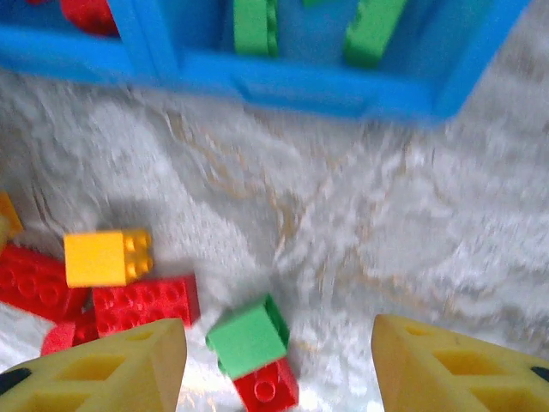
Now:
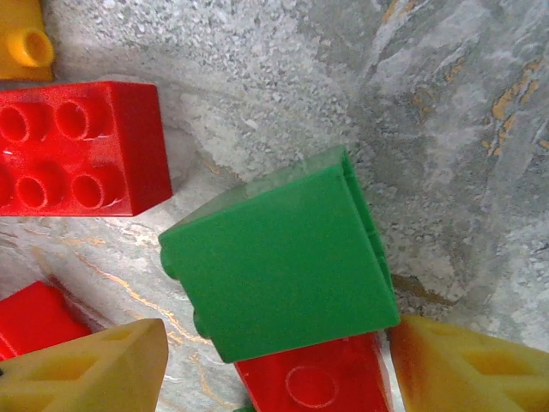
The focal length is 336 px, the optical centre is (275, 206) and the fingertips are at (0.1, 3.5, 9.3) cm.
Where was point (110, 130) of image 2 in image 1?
[182, 295]
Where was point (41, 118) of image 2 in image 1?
[156, 293]
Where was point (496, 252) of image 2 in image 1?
[330, 327]
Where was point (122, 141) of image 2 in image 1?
[187, 298]
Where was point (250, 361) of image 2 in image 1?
[239, 381]
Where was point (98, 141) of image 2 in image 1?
[178, 299]
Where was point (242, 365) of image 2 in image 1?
[236, 382]
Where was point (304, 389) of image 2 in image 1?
[261, 392]
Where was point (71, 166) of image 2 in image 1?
[166, 309]
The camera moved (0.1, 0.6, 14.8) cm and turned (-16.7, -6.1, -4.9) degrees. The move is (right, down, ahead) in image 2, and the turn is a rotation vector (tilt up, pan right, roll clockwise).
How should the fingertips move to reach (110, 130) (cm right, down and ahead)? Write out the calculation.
In image 1: (182, 295)
Lens distortion: small
Without the rotation = (182, 295) rotated by (16.7, 6.1, 4.9) degrees = (219, 188)
Shift in x = 219 - 110 = 109 px
Pixels from centre = 219 - 275 = -56 px
Depth = (focal length * move right - pixels from centre * move ahead) / shift = (336 * 0.1 - (-56) * 14.8) / 109 = (33.6 - (-828.8)) / 109 = 862.4 / 109 = 7.9 cm
Right of the camera = (x - centre x) * depth / focal length = (110 - 275) * 7.9 / 336 = -3.9 cm
Down from the camera = (y - centre y) * depth / focal length = (130 - 206) * 7.9 / 336 = -1.8 cm
Offset = (right, down, depth) - fingertips = (-3.9, -1.8, 7.9) - (0.1, 3.5, 9.3) = (-4.0, -5.3, -1.4) cm
Between the fingers? no
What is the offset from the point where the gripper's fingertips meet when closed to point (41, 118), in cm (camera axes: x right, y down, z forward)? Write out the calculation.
In image 1: (156, 293)
Lens distortion: small
Without the rotation = (156, 293) rotated by (16.7, 6.1, 4.9) degrees = (195, 184)
Shift in x = 195 - 41 = 154 px
Pixels from centre = 195 - 275 = -80 px
Depth = (focal length * move right - pixels from centre * move ahead) / shift = (336 * 0.1 - (-80) * 14.8) / 154 = (33.6 - (-1184)) / 154 = 1217.6 / 154 = 7.9 cm
Right of the camera = (x - centre x) * depth / focal length = (41 - 275) * 7.9 / 336 = -5.5 cm
Down from the camera = (y - centre y) * depth / focal length = (118 - 206) * 7.9 / 336 = -2.1 cm
Offset = (right, down, depth) - fingertips = (-5.5, -2.1, 7.9) - (0.1, 3.5, 9.3) = (-5.6, -5.6, -1.4) cm
Between the fingers? no
